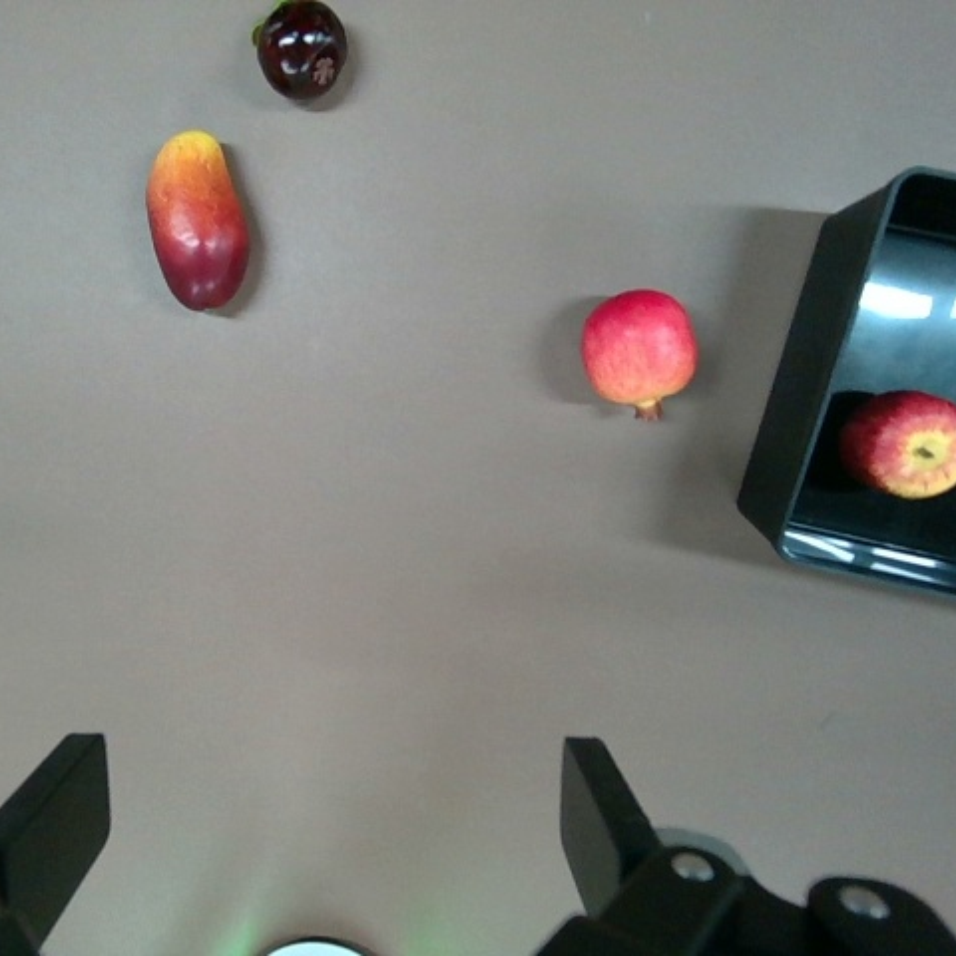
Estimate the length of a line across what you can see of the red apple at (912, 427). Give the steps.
Real size ~ 6.9 cm
Opposite edges: (890, 494), (924, 392)
Size in pixels = sqrt((924 - 890)**2 + (494 - 392)**2) = 108 px
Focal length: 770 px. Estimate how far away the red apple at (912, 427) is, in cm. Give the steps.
Distance = focal length * real size / size in pixels = 770 * 6.9 / 108 = 49.2 cm
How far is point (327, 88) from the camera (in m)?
0.55
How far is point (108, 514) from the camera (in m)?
0.63
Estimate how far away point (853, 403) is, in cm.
56.0
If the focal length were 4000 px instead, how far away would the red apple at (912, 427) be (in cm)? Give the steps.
Distance = focal length * real size / size in pixels = 4000 * 6.9 / 108 = 255.6 cm
